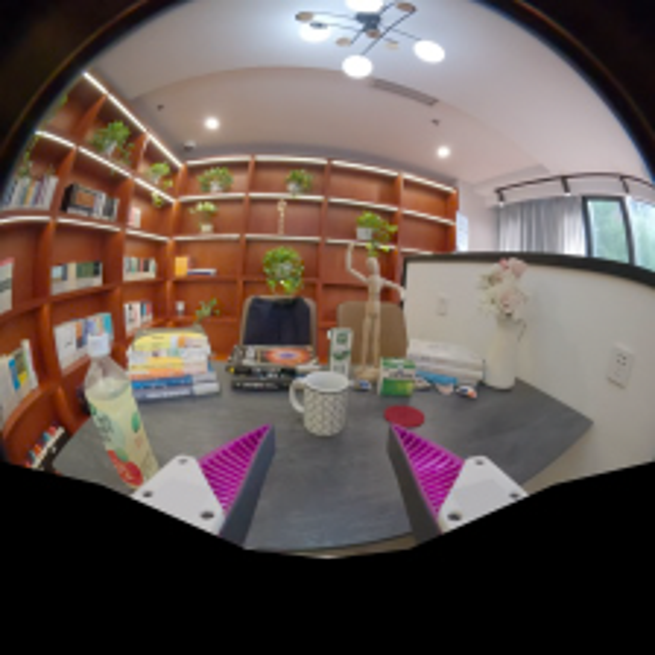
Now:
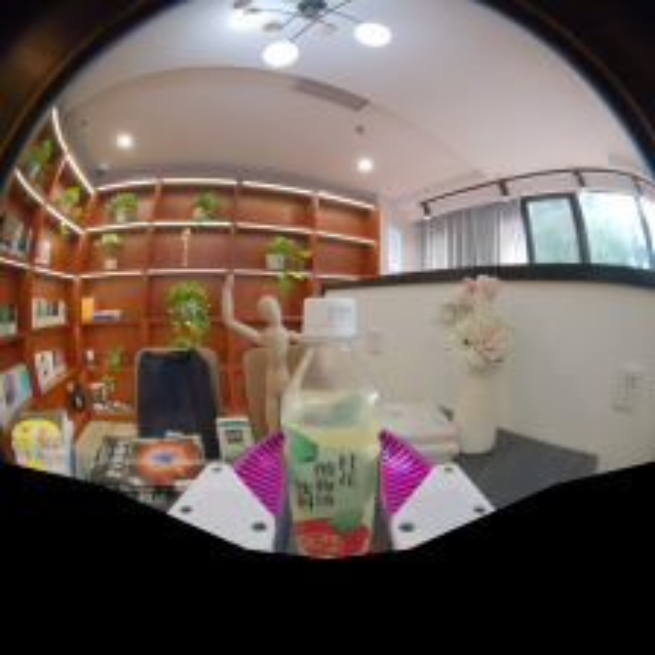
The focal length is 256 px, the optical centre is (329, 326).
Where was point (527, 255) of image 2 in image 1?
[586, 249]
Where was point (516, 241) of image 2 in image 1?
[577, 235]
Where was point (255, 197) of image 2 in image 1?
[345, 175]
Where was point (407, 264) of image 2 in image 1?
[481, 245]
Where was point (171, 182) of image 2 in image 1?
[263, 160]
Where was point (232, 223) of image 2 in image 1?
[324, 198]
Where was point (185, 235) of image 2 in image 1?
[281, 206]
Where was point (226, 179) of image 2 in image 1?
[317, 159]
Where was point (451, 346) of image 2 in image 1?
[483, 303]
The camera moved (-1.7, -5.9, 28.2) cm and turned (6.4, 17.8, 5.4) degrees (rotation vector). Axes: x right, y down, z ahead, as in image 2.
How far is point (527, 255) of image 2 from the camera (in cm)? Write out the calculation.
Same point in image 1: (586, 249)
Lens distortion: too large to triangulate
Depth by eye ≈ 181.8 cm
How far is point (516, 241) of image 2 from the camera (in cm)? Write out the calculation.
Same point in image 1: (577, 235)
Lens distortion: too large to triangulate
Depth by eye ≈ 192.2 cm
